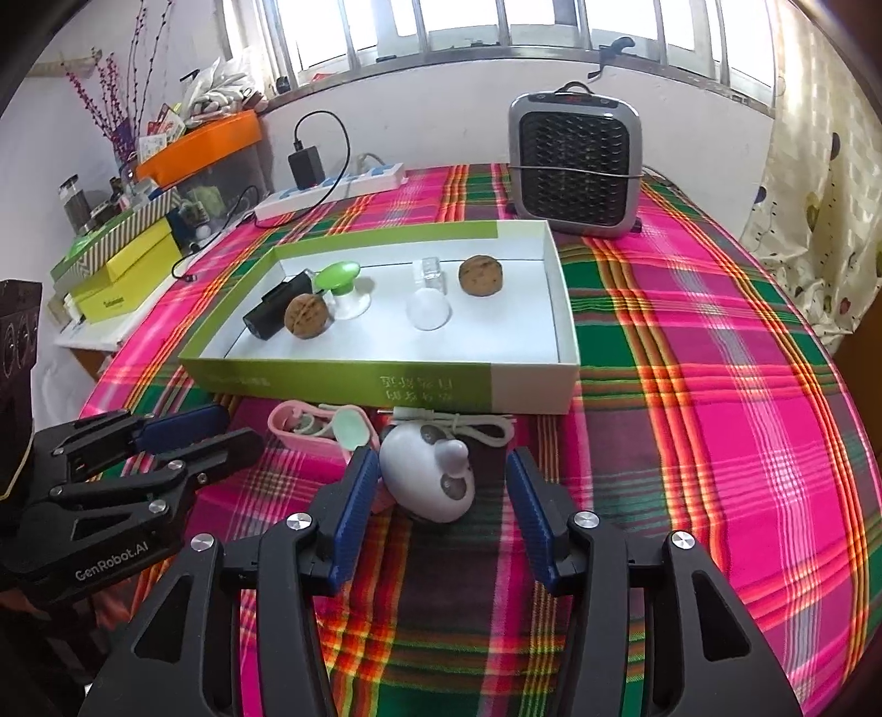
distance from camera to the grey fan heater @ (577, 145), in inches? The depth is 8.3 inches.
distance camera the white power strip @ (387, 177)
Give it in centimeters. Approximately 42.4 centimeters.
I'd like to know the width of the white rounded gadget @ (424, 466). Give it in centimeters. I'd estimate 4.3 centimeters.
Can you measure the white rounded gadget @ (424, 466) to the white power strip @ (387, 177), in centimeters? Somewhere around 43.6 centimeters.
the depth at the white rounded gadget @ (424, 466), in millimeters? That's 124 millimeters.
